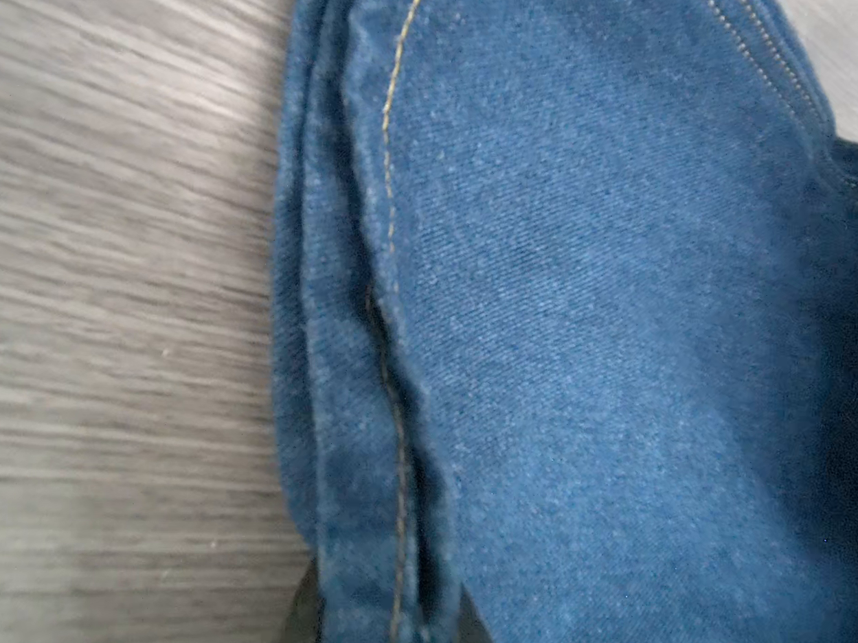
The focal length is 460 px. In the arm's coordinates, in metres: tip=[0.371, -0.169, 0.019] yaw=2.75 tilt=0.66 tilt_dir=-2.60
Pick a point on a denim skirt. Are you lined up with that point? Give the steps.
Denim skirt: pixel (592, 356)
Spot straight below the gripper: (354, 573)
Offset right in the image ~ 0.053 m
Offset up in the image ~ 0.044 m
Image right, in the arm's axes = (cos(yaw), sin(yaw)) = (cos(2.75), sin(2.75)) = (-0.924, 0.382)
Image up, in the arm's axes = (-sin(yaw), cos(yaw)) = (-0.382, -0.924)
Move = offset right * image right + offset up * image up = 0.053 * (-0.924, 0.382) + 0.044 * (-0.382, -0.924) = (-0.066, -0.020) m
New position = tip + move = (0.371, -0.169) + (-0.066, -0.020) = (0.305, -0.189) m
Length of the move = sqrt((-0.066)**2 + (-0.020)**2) = 0.069 m
Lined up (within 0.02 m)? 0.069 >= 0.02, so no
